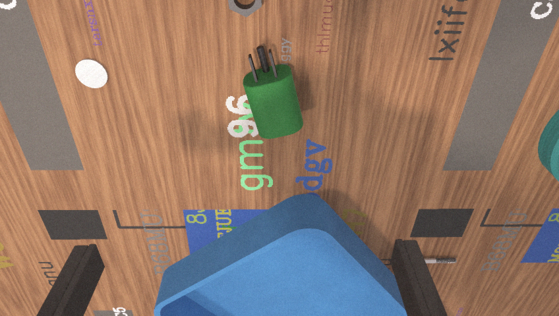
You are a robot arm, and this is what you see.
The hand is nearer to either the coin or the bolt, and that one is the coin.
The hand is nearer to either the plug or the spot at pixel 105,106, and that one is the plug.
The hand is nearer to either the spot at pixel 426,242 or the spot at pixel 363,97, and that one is the spot at pixel 363,97.
